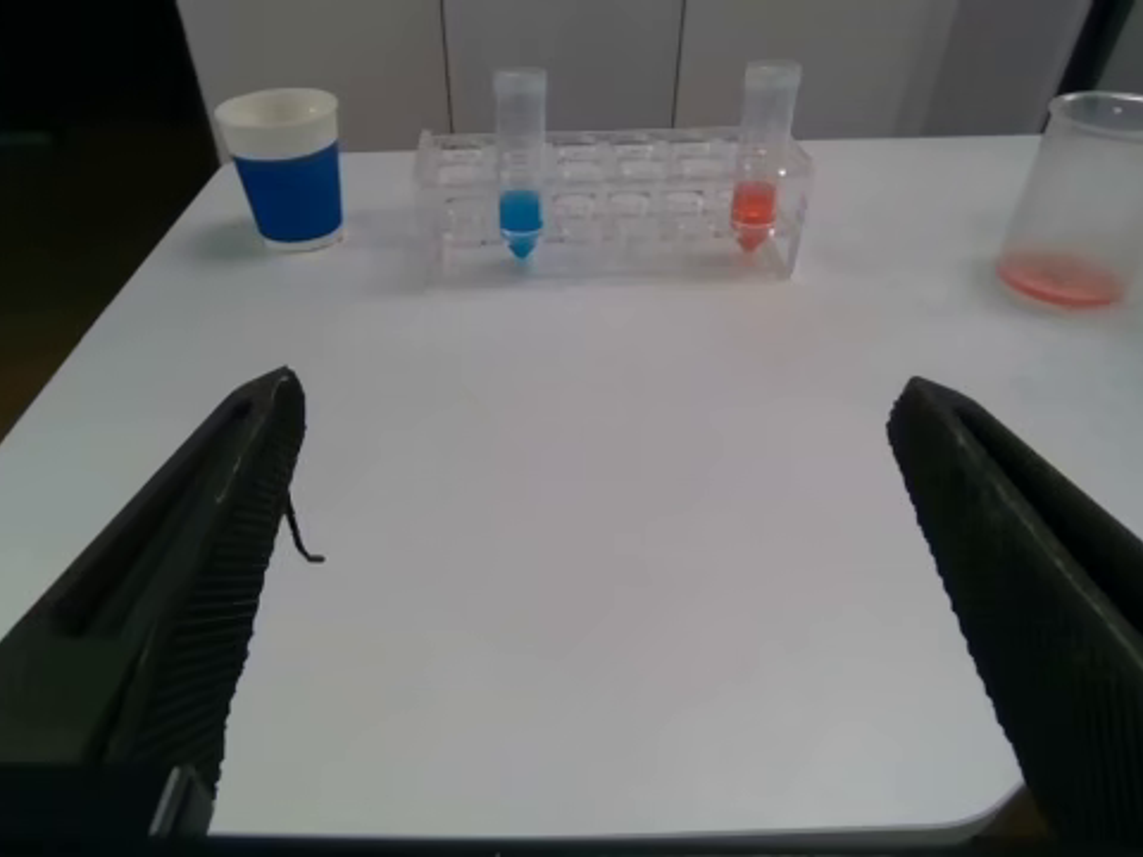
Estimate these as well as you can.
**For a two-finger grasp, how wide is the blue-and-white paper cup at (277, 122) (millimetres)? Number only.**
62

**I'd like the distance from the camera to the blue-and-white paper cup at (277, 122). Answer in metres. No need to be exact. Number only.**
0.47

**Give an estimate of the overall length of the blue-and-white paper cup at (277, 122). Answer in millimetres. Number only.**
106

